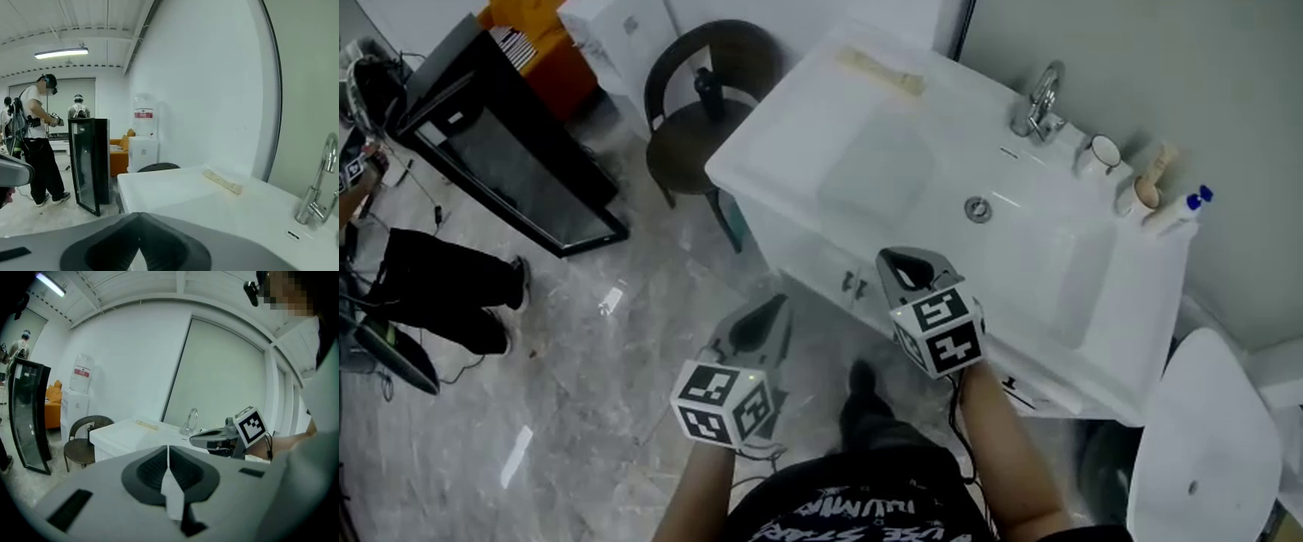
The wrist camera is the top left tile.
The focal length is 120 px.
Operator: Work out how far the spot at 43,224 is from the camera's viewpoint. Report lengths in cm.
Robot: 62.5 cm
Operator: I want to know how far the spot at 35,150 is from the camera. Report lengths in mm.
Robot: 762 mm
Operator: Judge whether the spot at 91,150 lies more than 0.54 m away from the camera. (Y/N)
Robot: Y
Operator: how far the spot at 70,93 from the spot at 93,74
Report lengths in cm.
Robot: 89.5 cm
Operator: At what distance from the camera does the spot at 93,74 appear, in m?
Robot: 3.086 m
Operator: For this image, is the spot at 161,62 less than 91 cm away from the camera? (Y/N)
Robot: N
